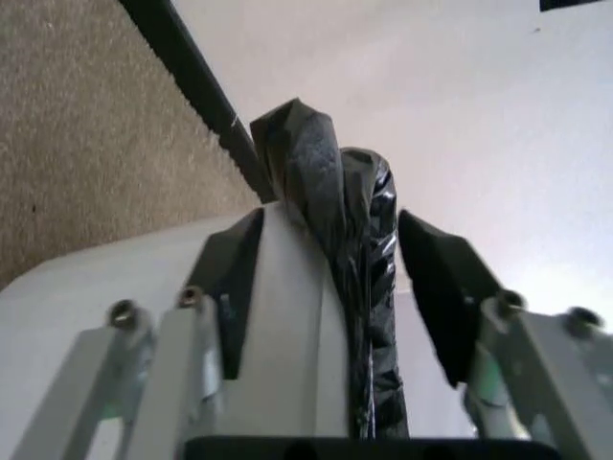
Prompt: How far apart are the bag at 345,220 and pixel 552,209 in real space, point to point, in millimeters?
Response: 663 millimeters

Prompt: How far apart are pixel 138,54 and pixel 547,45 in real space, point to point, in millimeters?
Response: 477 millimeters

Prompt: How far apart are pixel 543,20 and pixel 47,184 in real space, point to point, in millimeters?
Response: 509 millimeters

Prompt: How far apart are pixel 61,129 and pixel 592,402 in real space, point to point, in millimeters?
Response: 373 millimeters

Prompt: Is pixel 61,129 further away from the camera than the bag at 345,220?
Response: Yes

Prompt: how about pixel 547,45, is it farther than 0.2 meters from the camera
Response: Yes

